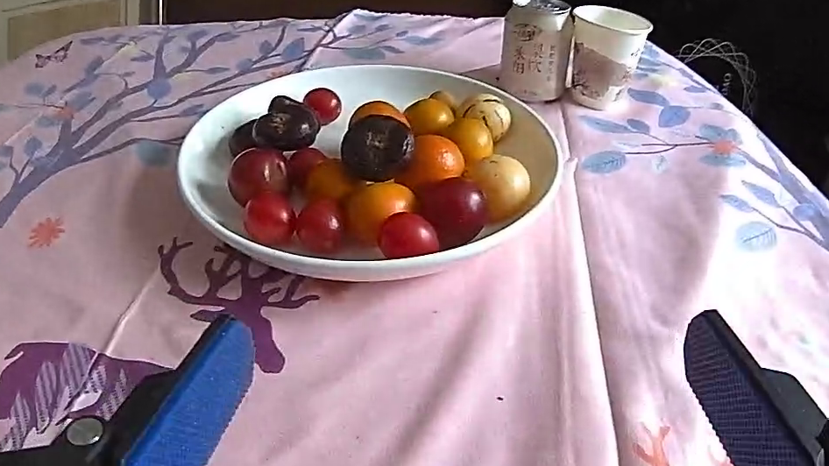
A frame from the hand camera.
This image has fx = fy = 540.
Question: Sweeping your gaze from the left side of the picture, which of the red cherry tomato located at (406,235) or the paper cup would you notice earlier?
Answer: the red cherry tomato

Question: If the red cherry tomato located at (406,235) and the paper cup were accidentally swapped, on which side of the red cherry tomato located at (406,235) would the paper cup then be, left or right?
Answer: left

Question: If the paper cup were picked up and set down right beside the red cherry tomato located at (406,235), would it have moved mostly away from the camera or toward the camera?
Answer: toward the camera

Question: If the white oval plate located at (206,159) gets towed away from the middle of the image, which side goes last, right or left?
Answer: right

